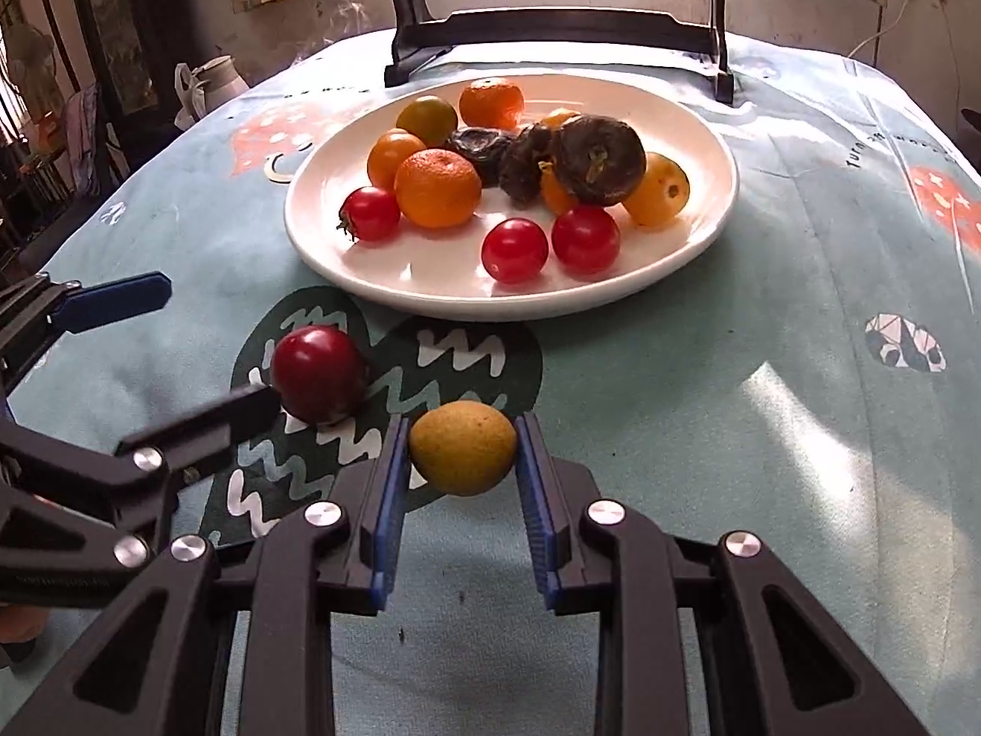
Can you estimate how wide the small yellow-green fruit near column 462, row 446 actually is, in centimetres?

2.7 centimetres

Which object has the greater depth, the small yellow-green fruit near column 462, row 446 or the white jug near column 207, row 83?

the white jug

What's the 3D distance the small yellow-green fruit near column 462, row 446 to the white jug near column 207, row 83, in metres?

1.124 metres

